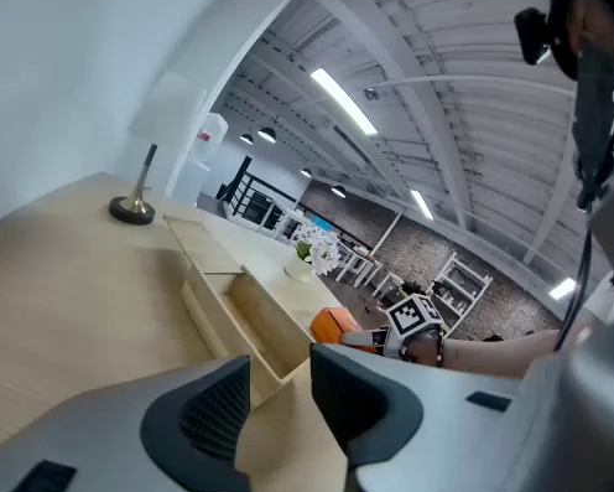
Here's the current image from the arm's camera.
Operator: The surface at column 188, row 239 and the surface at column 317, row 107: which of them is farther from the lens?
Robot: The surface at column 317, row 107.
Operator: distance from camera to the surface at column 115, row 210?
Robot: 0.32 m.
Operator: Quick one: depth of the surface at column 402, row 224?
Robot: 4.78 m.
Operator: How far back from the lens is the surface at column 287, row 104?
Robot: 3.88 m.
Operator: closer to camera: the surface at column 446, row 188 or the surface at column 280, row 130?
Robot: The surface at column 446, row 188.
